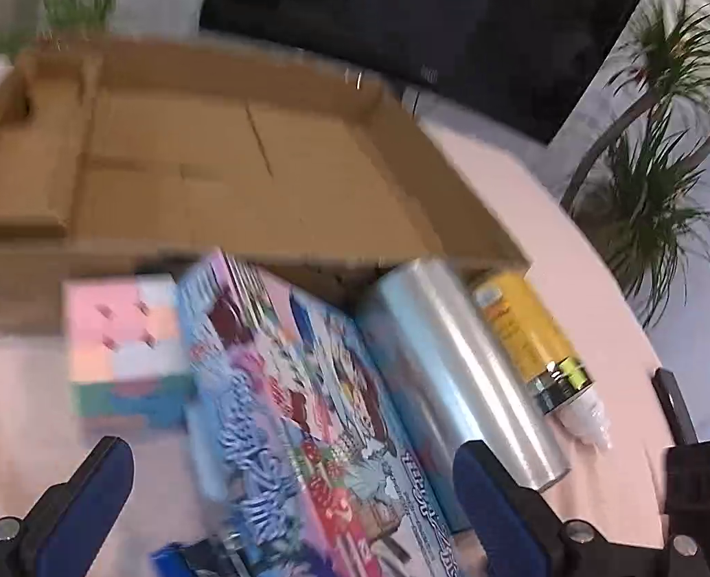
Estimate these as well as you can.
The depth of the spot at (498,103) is 108 centimetres.
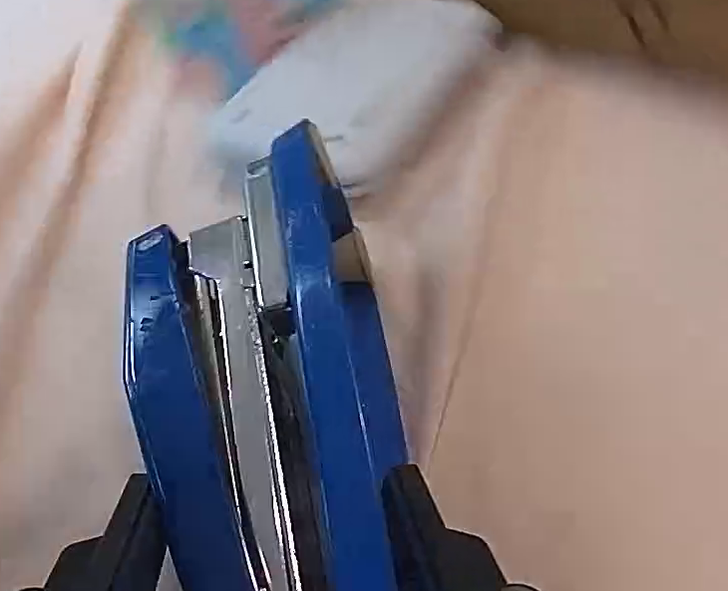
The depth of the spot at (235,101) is 23 centimetres.
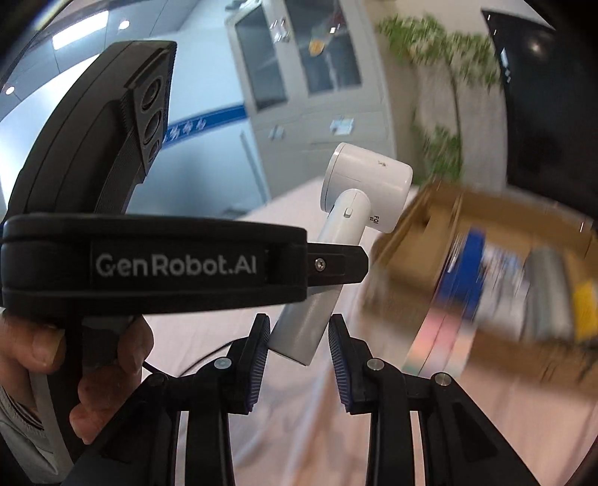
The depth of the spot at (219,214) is 144 centimetres.
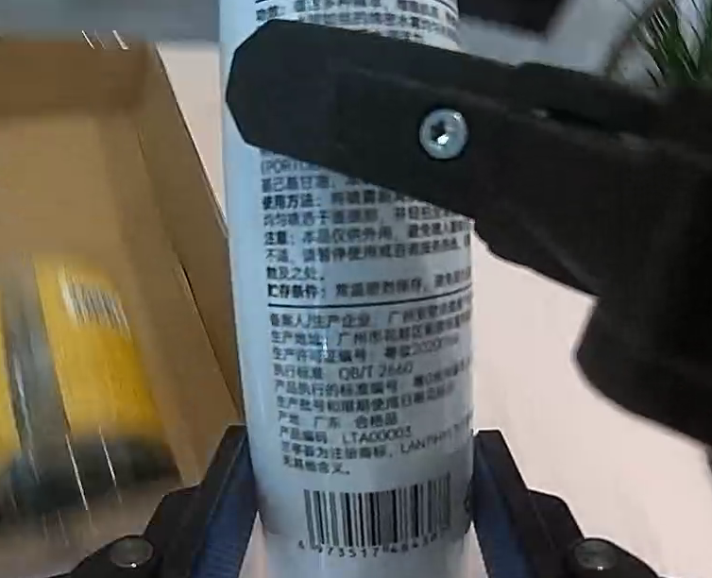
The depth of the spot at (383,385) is 10 centimetres.
